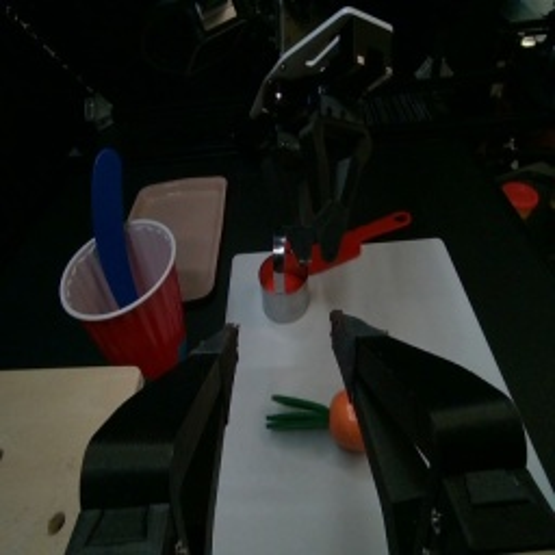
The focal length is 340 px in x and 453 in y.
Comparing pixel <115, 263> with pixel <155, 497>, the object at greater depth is pixel <115, 263>.
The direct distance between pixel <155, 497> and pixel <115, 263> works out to 0.25 meters.
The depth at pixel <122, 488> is 0.07 meters.
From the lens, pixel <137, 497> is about 0.07 meters away.
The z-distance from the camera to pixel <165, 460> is 0.07 meters.
